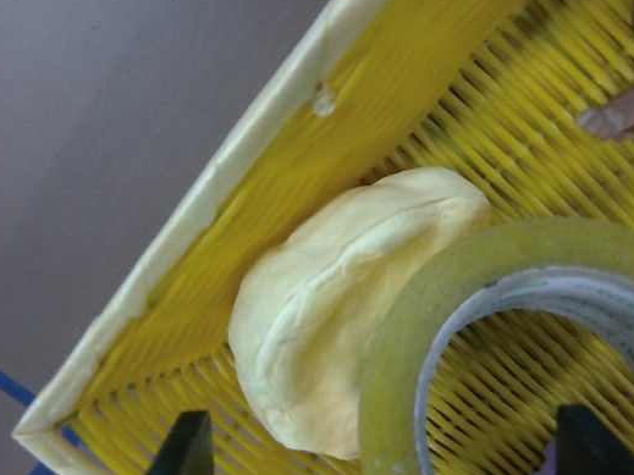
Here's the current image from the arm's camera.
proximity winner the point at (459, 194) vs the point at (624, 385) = the point at (459, 194)
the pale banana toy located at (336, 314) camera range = 0.167 metres
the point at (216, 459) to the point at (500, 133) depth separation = 0.029 metres
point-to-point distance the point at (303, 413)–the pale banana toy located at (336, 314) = 0.040 metres
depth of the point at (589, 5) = 0.163 metres
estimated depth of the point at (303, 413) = 0.185 metres
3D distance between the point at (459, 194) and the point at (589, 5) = 0.069 metres
